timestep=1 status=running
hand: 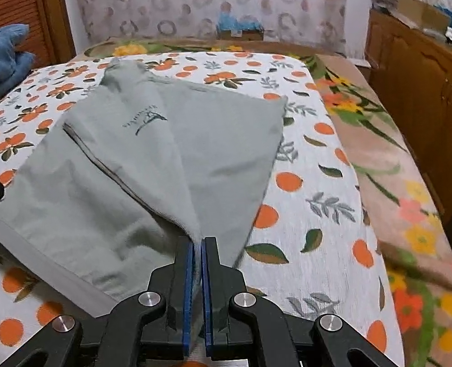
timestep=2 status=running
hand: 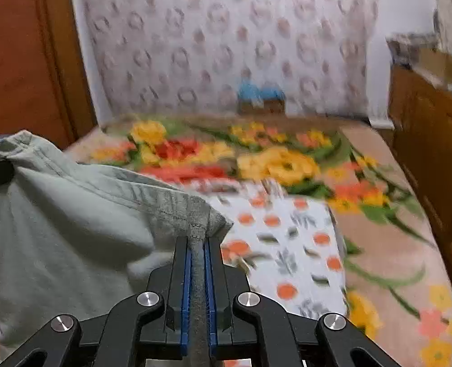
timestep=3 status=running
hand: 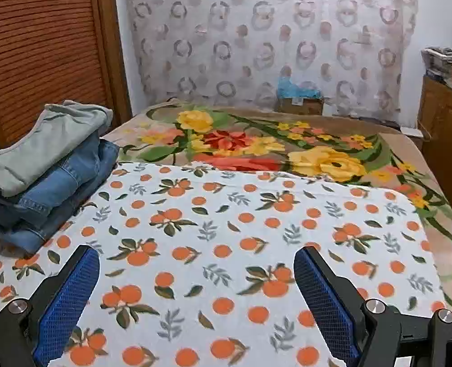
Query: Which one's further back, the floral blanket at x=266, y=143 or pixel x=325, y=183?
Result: the floral blanket at x=266, y=143
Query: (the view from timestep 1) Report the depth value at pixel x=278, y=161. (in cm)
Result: approx. 24.2 cm
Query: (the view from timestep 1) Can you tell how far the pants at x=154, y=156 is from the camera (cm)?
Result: approx. 19.5 cm
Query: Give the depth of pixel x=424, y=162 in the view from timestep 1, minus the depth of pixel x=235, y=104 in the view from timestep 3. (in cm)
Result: -91.6 cm
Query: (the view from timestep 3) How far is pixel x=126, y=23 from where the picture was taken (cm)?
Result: approx. 192.2 cm
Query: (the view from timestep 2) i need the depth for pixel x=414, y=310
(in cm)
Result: approx. 47.8 cm
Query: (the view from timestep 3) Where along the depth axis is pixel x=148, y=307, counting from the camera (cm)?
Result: approx. 28.1 cm
